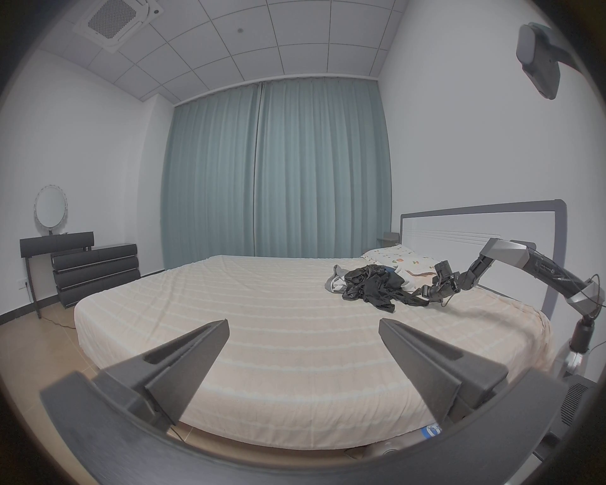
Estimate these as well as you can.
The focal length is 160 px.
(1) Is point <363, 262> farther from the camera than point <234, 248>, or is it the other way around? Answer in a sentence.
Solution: Measured from the camera, the farther of point <363, 262> and point <234, 248> is point <234, 248>.
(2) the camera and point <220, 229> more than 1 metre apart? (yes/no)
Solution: yes
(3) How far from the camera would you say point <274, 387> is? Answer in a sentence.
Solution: The z-distance from the camera to point <274, 387> is 0.27 metres.
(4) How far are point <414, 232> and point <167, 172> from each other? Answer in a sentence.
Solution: Between point <414, 232> and point <167, 172>, the distance is 3.41 metres.
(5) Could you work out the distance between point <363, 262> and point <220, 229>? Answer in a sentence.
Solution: Measured in 3D, the distance from point <363, 262> to point <220, 229> is 1.80 metres.
